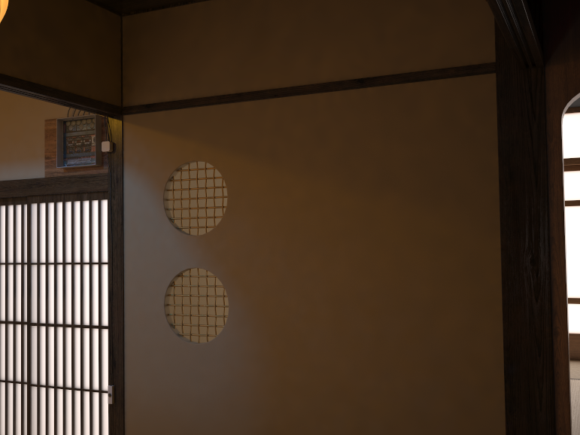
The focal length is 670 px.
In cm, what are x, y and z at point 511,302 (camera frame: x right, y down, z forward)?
(100, 38, 299)

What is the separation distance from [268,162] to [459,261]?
1.12 m

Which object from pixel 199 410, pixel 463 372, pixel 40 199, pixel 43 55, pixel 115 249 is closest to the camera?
pixel 463 372

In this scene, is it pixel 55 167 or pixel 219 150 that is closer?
pixel 219 150

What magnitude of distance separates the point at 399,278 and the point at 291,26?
143 cm

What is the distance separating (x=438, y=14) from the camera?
10.4ft

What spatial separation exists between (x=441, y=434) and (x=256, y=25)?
90.3 inches

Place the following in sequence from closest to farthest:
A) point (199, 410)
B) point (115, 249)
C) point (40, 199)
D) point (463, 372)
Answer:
1. point (463, 372)
2. point (199, 410)
3. point (115, 249)
4. point (40, 199)

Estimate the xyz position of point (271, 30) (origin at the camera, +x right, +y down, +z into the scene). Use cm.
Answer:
(-10, -100, 356)

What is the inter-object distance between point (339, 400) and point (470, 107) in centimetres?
156

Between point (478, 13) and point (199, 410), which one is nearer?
point (478, 13)

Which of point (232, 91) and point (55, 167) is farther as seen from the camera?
point (55, 167)

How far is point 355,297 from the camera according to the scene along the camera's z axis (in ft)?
10.9

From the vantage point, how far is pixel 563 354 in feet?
9.50

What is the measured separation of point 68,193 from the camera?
13.5ft

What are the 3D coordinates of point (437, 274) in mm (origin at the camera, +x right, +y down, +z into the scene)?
(699, 269, 3142)

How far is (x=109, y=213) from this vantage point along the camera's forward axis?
398 cm

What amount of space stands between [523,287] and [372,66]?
4.23 feet

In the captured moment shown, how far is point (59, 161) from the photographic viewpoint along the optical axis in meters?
4.12

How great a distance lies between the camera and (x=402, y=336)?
3207mm

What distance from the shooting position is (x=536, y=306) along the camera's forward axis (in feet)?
9.65

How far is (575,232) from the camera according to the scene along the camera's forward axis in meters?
10.6

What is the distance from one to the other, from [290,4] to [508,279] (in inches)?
70.7
